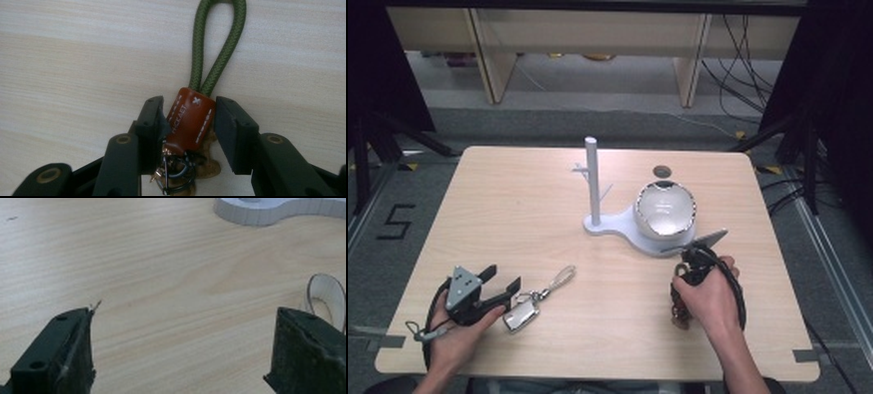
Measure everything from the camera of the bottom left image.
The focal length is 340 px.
**how far the surface at (14, 211) from the surface at (20, 248)
In meters, please.**
0.068m

**how far the surface at (204, 306) from the surface at (97, 248)
In meters, please.**
0.096m

**how far the surface at (19, 335) from the surface at (211, 228)
In meters, please.**
0.184m

**closest to cam between the surface at (204, 306) and the surface at (14, 211)?**
the surface at (204, 306)

**Please compare the surface at (97, 248) and the surface at (211, 228) and say which is nearer to the camera.**
the surface at (97, 248)

**From this vantage point, how far off is the surface at (19, 335) (meters)?**
0.171m

